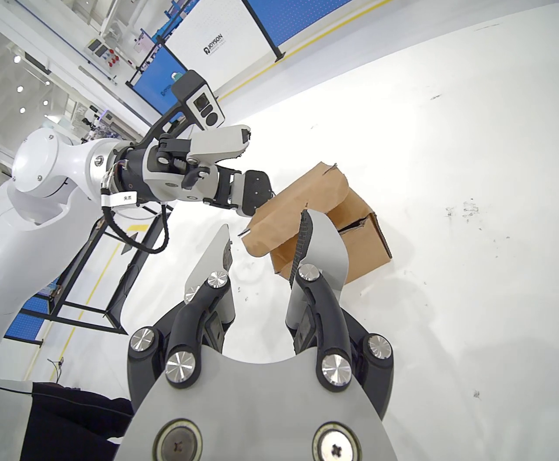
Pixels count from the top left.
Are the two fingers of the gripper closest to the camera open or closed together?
The gripper's fingers are open, with a gap between them.

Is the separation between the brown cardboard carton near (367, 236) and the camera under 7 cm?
no

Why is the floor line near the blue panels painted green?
It's actually yellow, not green.

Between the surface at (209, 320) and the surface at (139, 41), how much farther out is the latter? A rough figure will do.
314 cm

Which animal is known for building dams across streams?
Beavers are known for building dams across streams.

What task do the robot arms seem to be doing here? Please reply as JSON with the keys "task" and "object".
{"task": "handling the flaps of a box", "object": "cardboard box"}

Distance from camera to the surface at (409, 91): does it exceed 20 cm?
yes

